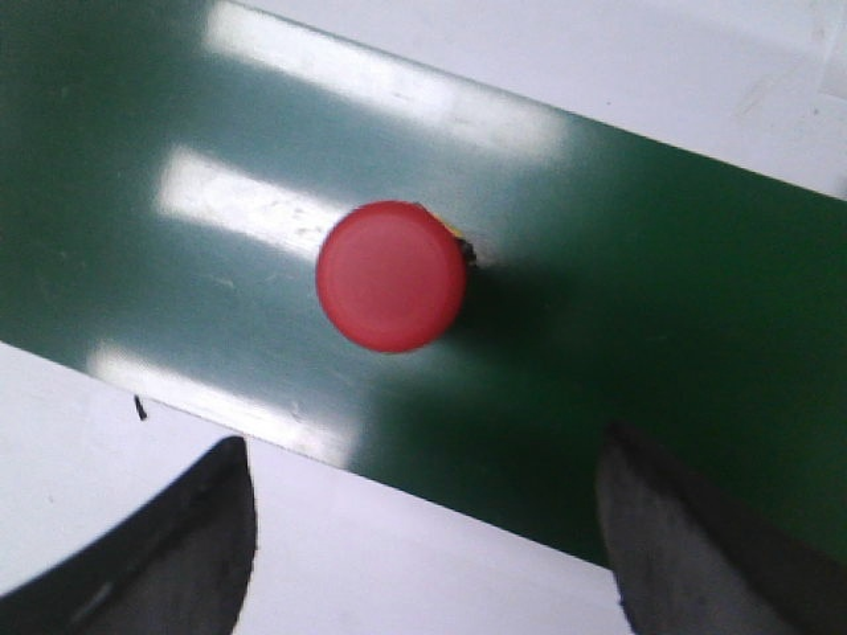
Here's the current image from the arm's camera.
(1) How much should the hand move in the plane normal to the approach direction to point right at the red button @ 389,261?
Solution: Left: 0.008 m / up: 0.034 m.
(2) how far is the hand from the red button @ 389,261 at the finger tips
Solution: Approx. 0.042 m.
